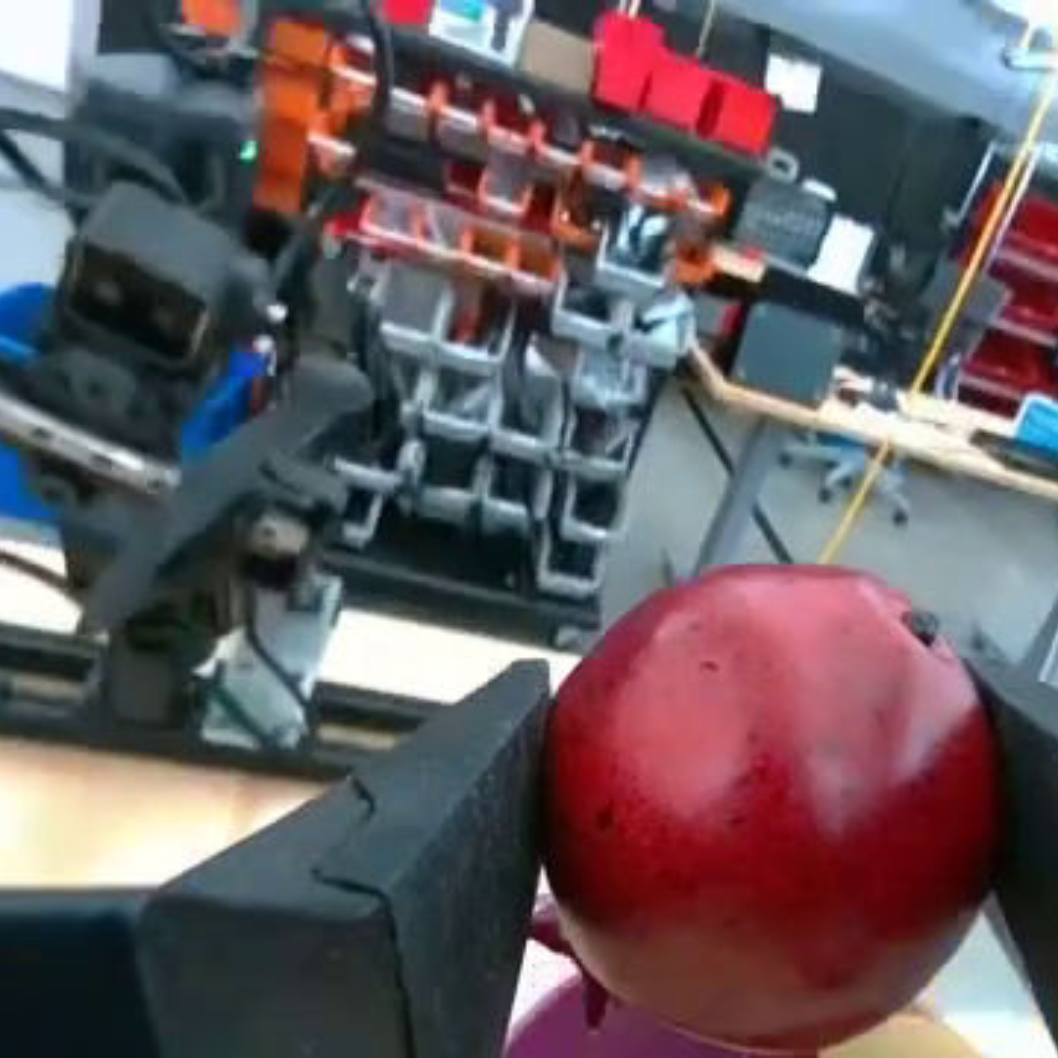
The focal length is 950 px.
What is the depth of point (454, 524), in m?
2.281
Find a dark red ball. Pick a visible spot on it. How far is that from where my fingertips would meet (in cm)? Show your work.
Where the fingertips would meet: at (750, 694), depth ≈ 10.9 cm
Dark red ball: at (771, 809), depth ≈ 8.5 cm
Forward = object depth − fingertip depth = 8.5 − 10.9 = -2.4 cm
Right of the fingertips ≈ 0.0 cm
Down from the fingertips ≈ 0.6 cm
Total distance = √(forward² + right² + down²) = √((-2.4)² + 0.0² + 0.6²) = 2.5 cm
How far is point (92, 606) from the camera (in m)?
0.297
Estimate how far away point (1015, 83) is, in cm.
476.7
